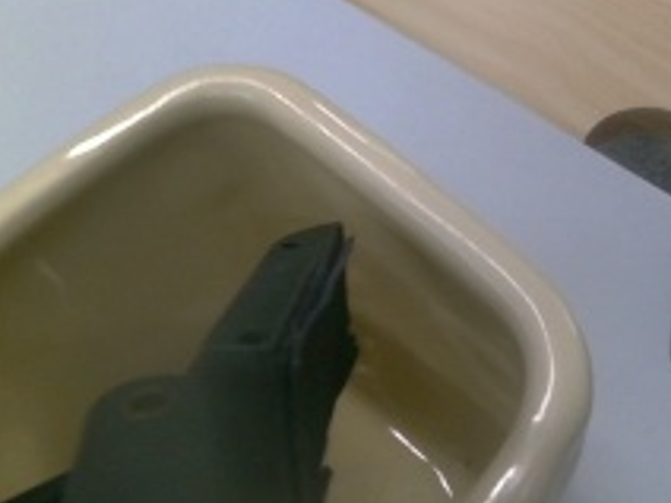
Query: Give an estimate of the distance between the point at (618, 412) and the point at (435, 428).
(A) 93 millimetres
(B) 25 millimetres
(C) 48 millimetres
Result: C
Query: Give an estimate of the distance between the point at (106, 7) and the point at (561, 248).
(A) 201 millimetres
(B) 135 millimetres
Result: A
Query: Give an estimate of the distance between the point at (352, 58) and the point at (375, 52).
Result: 8 millimetres
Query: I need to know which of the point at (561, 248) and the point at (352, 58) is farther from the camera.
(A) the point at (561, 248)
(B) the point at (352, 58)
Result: B
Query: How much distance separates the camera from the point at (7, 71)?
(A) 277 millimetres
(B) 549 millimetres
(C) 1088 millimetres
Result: A
